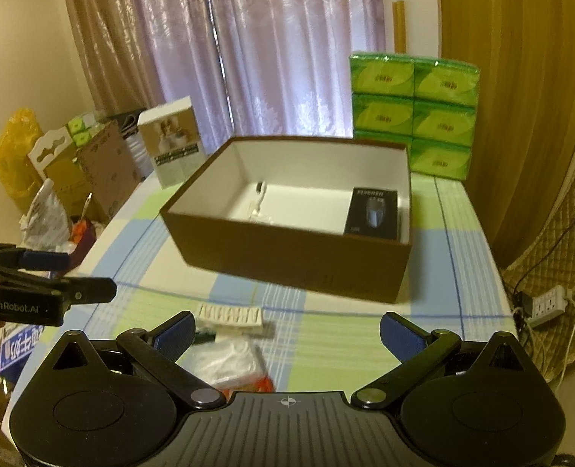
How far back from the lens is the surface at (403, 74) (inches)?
17.7 in.

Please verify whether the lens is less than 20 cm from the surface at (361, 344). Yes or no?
No.

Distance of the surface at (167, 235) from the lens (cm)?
52.5 cm.

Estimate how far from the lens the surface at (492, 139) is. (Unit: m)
0.556 m.

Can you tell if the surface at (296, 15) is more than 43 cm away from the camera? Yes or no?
Yes.

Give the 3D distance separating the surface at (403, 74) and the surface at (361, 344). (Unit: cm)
47.9 cm.

